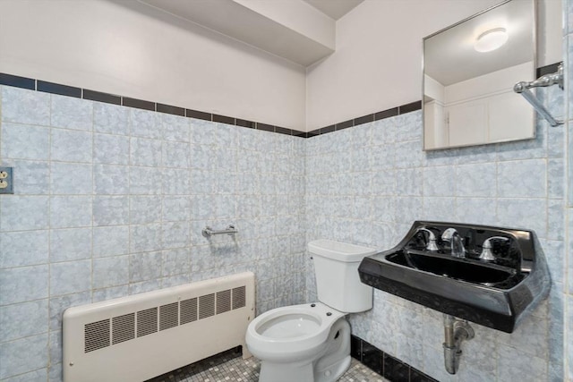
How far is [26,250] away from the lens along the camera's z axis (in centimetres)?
122

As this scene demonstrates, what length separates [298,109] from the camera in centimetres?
220

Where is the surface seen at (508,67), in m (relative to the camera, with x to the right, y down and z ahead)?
(0.97, -0.54, 1.16)

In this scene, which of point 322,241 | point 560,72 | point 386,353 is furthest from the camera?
point 322,241

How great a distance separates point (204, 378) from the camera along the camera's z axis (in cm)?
158

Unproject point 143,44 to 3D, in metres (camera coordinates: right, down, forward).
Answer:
(-0.81, -0.83, 1.51)

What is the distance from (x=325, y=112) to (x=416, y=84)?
717 millimetres

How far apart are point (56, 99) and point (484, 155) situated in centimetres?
204

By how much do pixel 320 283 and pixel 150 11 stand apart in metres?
1.94

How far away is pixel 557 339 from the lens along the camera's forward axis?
40.4 inches

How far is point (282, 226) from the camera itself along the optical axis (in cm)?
207

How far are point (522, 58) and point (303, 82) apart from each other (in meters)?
1.45

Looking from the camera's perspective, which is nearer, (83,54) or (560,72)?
(560,72)

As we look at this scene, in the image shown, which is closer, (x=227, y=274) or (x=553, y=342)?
(x=553, y=342)

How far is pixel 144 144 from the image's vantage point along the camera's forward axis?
4.94 ft

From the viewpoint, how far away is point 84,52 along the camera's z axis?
135 cm

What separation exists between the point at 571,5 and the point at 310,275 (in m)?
1.96

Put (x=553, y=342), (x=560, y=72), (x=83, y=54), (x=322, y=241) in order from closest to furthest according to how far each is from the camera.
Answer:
(x=560, y=72), (x=553, y=342), (x=83, y=54), (x=322, y=241)

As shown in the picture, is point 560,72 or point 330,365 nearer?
point 560,72

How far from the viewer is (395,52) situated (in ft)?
5.25

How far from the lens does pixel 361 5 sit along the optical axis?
5.89 feet

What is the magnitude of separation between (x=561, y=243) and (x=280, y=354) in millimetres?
1287

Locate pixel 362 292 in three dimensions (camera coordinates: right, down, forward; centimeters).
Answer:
(46, 62, 163)
